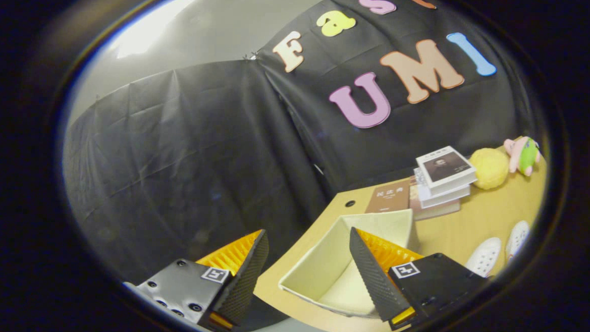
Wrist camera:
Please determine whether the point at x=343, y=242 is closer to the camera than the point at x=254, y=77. yep
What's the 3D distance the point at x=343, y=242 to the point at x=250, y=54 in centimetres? roughly 184.2 cm
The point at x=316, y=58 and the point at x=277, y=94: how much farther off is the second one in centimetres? roughly 30.4 cm
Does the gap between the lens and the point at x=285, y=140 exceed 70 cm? yep
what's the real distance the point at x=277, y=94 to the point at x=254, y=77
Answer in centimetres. roughly 26.3 cm
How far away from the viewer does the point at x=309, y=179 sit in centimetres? roughly 109.1 cm
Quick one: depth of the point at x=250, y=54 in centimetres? roughly 124.7 cm
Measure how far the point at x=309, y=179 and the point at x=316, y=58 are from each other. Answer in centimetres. roughly 97.5 cm
